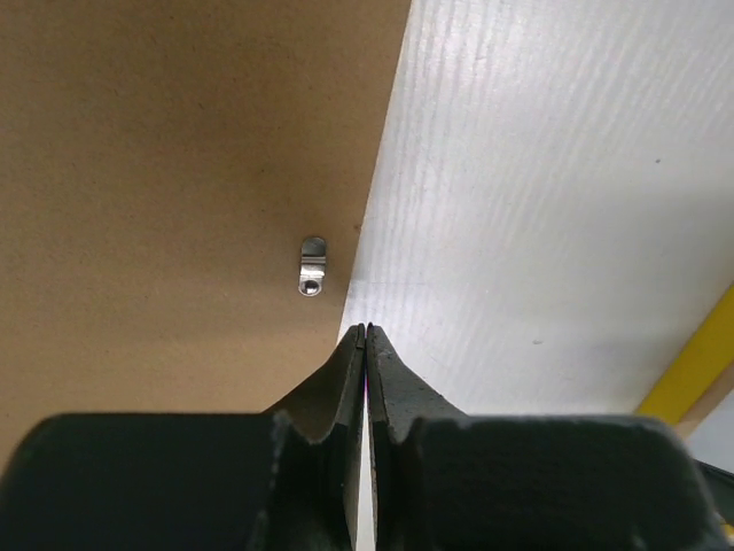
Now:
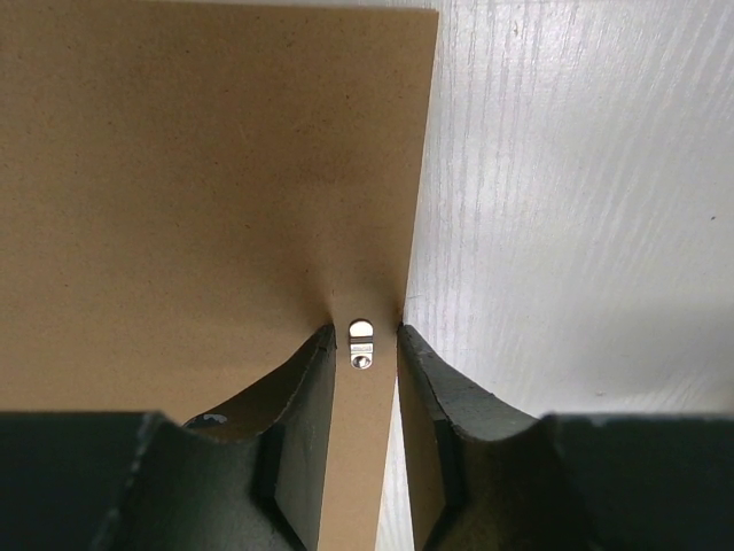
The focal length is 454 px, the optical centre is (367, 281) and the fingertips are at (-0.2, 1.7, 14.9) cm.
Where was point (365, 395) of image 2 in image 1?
[309, 328]
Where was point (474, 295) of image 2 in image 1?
[432, 221]
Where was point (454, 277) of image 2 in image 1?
[416, 197]
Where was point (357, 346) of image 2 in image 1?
[307, 266]
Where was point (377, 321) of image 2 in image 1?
[332, 242]
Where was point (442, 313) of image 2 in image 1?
[398, 238]
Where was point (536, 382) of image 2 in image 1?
[481, 325]
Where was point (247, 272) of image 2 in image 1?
[194, 165]
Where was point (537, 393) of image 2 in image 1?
[480, 337]
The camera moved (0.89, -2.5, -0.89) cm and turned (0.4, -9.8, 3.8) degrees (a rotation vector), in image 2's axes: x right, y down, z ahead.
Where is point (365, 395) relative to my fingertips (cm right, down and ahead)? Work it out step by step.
Match in image 1: (309, 328)
Lens distortion: small
Without the rotation = (309, 328) rotated by (-0.4, 9.8, -3.8) degrees = (390, 332)
Parallax in y = 332 - 395 = -63 px
Pixels from centre = 332 - 281 = 51 px
Depth = (focal length · move down - pixels from centre · move ahead) / parallax = (454 · (-2.5) - 51 · (-0.89)) / (-63) = (-1135 - (-45.39)) / (-63) = -1089.61 / (-63) = 17.3 cm
Right of the camera = (x - centre x) · depth / focal length = (365 - 367) · 17.3 / 454 = -0.1 cm
Down from the camera = (y - centre y) · depth / focal length = (395 - 281) · 17.3 / 454 = 4.3 cm
Offset = (right, down, depth) - fingertips = (-0.1, 4.3, 17.3) - (-0.2, 1.7, 14.9) = (0.1, 2.6, 2.4) cm
Would closing now pinch that exact spot? no
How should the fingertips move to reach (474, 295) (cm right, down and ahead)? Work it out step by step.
Match in image 1: (432, 221)
Lens distortion: small
Without the rotation = (432, 221) rotated by (-0.4, 9.8, -3.8) degrees = (510, 215)
Parallax in y = 215 - 295 = -80 px
Pixels from centre = 215 - 281 = -66 px
Depth = (focal length · move down - pixels from centre · move ahead) / parallax = (454 · (-2.5) - (-66) · (-0.89)) / (-80) = (-1135 - 58.74) / (-80) = -1193.74 / (-80) = 14.9 cm
Right of the camera = (x - centre x) · depth / focal length = (474 - 367) · 14.9 / 454 = 3.5 cm
Down from the camera = (y - centre y) · depth / focal length = (295 - 281) · 14.9 / 454 = 0.5 cm
Offset = (right, down, depth) - fingertips = (3.5, 0.5, 14.9) - (-0.2, 1.7, 14.9) = (3.7, -1.2, 0.0) cm
Would closing now pinch that exact spot? maybe
